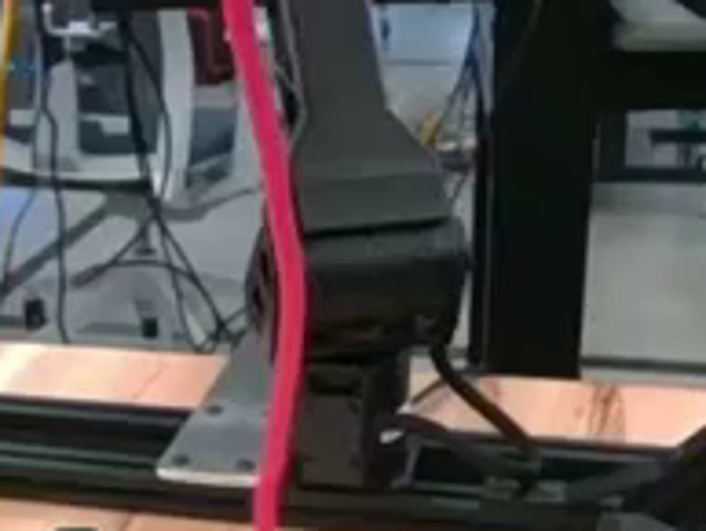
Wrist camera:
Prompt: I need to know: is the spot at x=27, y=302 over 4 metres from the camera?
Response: no

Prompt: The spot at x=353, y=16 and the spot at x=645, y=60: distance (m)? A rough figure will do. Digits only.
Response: 0.4

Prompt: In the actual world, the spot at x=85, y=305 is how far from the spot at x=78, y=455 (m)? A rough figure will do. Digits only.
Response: 2.1

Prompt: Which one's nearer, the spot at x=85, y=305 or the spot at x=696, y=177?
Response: spot at x=85, y=305

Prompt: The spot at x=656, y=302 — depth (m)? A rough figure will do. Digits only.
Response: 2.9

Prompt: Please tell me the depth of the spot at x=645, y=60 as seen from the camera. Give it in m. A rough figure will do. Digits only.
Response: 0.9

